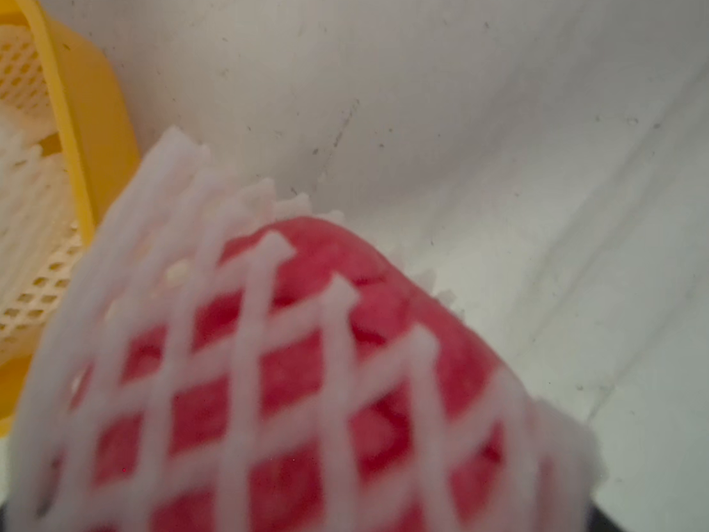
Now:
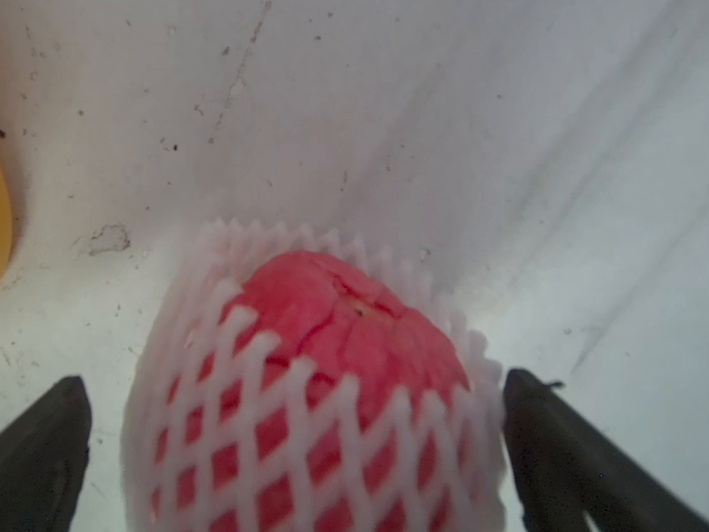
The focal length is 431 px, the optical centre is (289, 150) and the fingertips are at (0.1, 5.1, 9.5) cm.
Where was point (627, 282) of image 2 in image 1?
[628, 349]
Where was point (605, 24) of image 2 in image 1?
[597, 146]
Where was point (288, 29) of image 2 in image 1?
[360, 138]
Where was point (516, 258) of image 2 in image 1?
[534, 322]
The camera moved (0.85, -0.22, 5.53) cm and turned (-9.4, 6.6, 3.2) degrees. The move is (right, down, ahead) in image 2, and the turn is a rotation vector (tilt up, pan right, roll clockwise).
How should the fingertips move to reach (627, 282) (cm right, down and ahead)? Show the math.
Same point in image 1: (628, 349)
Lens distortion: small
With the camera's turn undone = (628, 349) rotated by (9.4, -6.6, -3.2) degrees = (546, 242)
Disparity in x = 546 − 627 = -81 px
Pixels from centre = 546 − 289 = 257 px
Depth = (focal length × move right − pixels from centre × move ahead) / disparity = (431 × 0.85 − 257 × 5.53) / (-81) = (366.35 − 1421.21) / (-81) = -1054.86 / (-81) = 13.0 cm
Right of the camera ≈ 10.2 cm
Down from the camera ≈ 3.7 cm
Offset = (right, down, depth) − fingertips = (10.2, 3.7, 13.0) − (0.1, 5.1, 9.5) = (10.1, -1.4, 3.5) cm
Would the fingertips close on that exact spot? no
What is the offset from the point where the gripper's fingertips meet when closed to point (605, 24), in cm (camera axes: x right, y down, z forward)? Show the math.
Same point in image 1: (597, 146)
Lens distortion: small
With the camera's turn undone = (597, 146) rotated by (9.4, -6.6, -3.2) degrees = (529, 62)
Disparity in x = 529 − 605 = -76 px
Pixels from centre = 529 − 289 = 240 px
Depth = (focal length × move right − pixels from centre × move ahead) / disparity = (431 × 0.85 − 240 × 5.53) / (-76) = (366.35 − 1327.2) / (-76) = -960.85 / (-76) = 12.6 cm
Right of the camera ≈ 9.2 cm
Down from the camera ≈ -3.5 cm
Offset = (right, down, depth) − fingertips = (9.2, -3.5, 12.6) − (0.1, 5.1, 9.5) = (9.1, -8.6, 3.1) cm
Would the fingertips close on that exact spot? no
